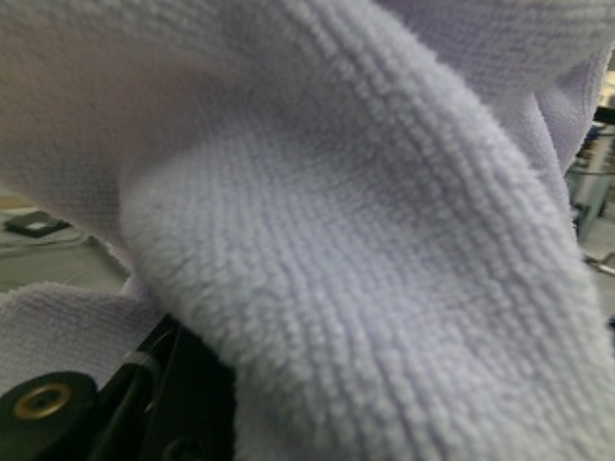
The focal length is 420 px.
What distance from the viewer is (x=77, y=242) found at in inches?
78.68

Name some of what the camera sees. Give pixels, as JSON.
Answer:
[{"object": "towel", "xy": [323, 219]}]

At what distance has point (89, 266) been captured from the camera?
1818 millimetres

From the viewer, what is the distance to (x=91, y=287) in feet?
5.499

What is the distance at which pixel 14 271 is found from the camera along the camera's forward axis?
66.29 inches

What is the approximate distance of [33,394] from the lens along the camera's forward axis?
0.062 m

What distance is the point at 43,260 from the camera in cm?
180.2
